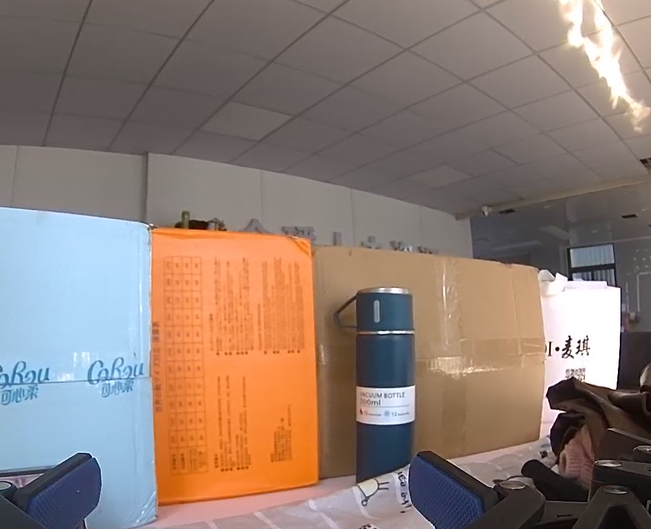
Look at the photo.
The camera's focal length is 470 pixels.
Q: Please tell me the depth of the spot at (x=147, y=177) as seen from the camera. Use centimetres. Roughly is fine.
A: 399
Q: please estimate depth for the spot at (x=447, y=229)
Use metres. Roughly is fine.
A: 6.05
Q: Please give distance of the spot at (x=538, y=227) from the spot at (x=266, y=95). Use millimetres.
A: 4165
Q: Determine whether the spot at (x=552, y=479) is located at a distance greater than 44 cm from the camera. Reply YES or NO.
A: NO.
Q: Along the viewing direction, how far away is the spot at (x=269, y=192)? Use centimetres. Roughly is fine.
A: 467
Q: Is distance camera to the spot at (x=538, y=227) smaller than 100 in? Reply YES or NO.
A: NO.
